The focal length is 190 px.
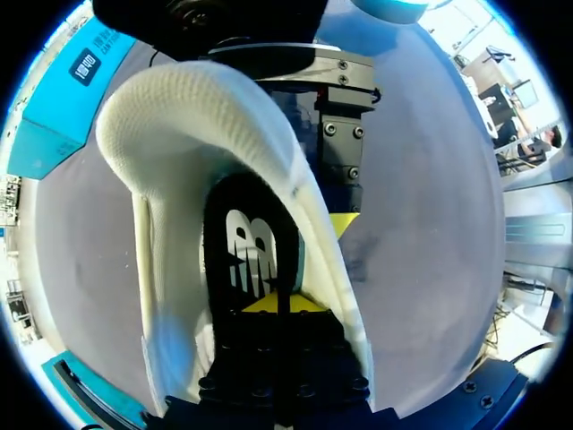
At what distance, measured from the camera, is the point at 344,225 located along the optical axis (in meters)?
0.091

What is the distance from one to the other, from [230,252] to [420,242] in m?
0.159

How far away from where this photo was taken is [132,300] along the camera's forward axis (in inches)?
5.17

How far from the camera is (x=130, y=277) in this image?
0.132 meters

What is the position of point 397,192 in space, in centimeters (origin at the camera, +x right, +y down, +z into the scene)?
(9.8, -2.4, 14.1)

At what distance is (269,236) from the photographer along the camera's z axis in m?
0.101

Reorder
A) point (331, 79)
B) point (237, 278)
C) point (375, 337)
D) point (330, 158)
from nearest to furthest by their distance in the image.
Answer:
point (331, 79) → point (330, 158) → point (237, 278) → point (375, 337)

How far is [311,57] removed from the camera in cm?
5.2

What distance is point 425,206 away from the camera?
14.2 cm

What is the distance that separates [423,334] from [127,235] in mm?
322

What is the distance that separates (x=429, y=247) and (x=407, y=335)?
9.4cm

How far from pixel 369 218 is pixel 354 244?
24 mm

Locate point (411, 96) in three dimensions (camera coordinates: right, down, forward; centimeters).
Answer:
(14.6, -14.2, 14.7)

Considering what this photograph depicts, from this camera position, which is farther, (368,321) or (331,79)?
(368,321)

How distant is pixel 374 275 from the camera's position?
13.9 cm

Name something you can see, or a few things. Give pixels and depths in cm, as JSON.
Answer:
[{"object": "dark insole", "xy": [246, 260], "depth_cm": 10.2}]

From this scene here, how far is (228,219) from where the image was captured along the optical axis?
9.7 cm

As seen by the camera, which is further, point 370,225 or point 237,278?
point 370,225
